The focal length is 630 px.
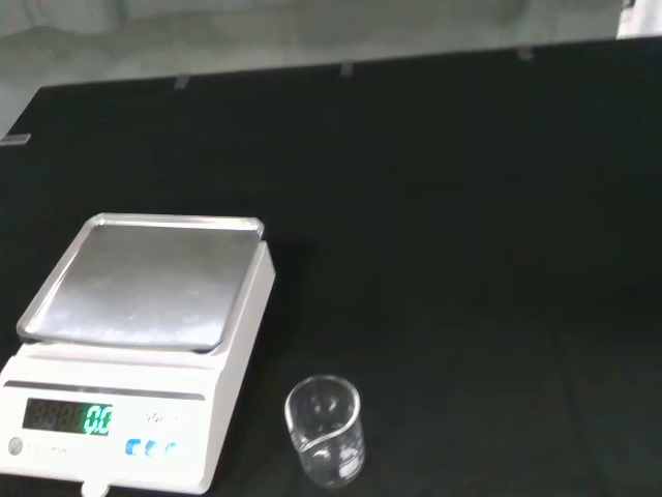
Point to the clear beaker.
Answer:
[326,431]

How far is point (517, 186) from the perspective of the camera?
2.362ft

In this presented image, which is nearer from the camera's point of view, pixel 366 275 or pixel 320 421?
pixel 320 421

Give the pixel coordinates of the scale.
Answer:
(134, 351)

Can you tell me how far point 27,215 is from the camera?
0.772m

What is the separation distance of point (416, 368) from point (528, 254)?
7.16 inches

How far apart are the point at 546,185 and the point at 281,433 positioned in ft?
1.344

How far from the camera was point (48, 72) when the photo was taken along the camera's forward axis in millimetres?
1036

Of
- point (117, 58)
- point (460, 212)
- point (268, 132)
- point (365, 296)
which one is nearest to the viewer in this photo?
point (365, 296)

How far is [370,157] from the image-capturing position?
789 millimetres

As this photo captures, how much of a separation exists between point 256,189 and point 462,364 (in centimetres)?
34.3

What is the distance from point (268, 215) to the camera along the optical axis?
2.384 feet

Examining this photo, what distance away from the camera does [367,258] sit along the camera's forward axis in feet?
2.166

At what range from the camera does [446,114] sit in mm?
844

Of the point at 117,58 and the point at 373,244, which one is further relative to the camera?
the point at 117,58

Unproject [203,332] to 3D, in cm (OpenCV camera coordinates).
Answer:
(-10.7, 6.8, 51.7)

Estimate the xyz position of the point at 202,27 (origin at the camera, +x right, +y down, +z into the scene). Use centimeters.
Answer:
(-20.2, -34.2, 97.8)

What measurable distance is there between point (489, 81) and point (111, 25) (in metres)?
0.581

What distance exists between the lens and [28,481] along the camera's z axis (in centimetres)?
51.5
